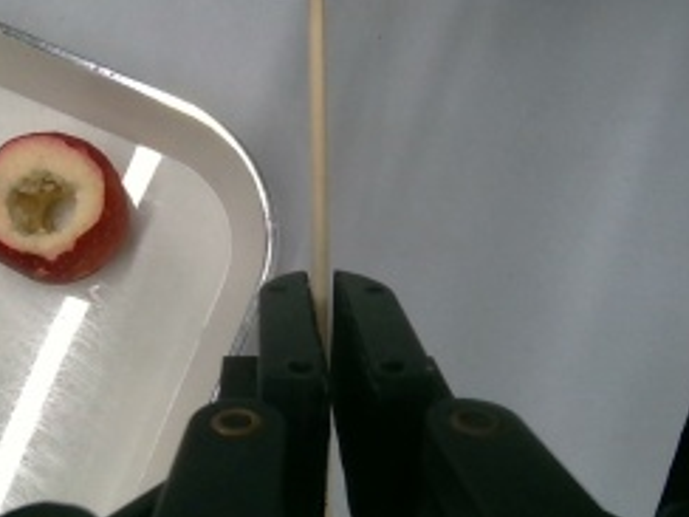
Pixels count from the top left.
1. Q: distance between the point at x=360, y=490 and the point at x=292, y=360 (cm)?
1.8 cm.
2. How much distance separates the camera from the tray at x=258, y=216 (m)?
0.129 m.
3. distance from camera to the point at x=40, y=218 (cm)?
11.4 cm.
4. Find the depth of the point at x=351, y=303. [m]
0.092 m.
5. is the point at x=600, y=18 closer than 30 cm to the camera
Yes.
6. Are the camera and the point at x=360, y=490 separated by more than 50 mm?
Yes.
